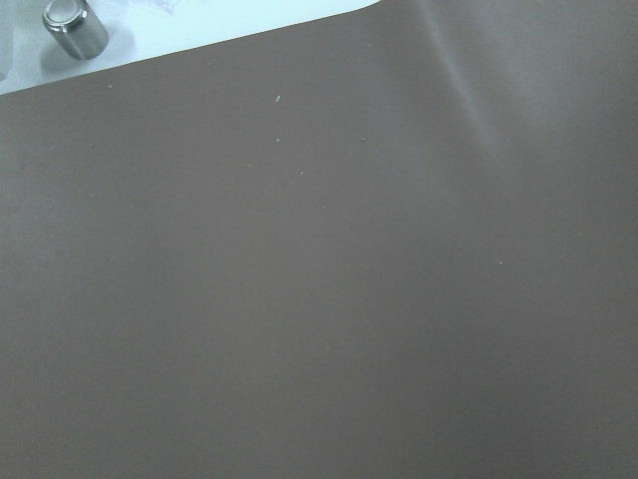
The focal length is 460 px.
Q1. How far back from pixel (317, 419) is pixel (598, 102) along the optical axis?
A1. Pixel (598, 102) is farther by 5.9 cm.

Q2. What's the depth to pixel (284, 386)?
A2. Depth: 36.0 cm.

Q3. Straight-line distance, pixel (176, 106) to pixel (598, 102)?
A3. It's about 38.3 cm.

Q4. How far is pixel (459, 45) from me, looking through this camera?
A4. Roughly 43.7 cm from the viewpoint.

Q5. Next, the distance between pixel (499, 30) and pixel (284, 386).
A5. Around 37.9 cm.

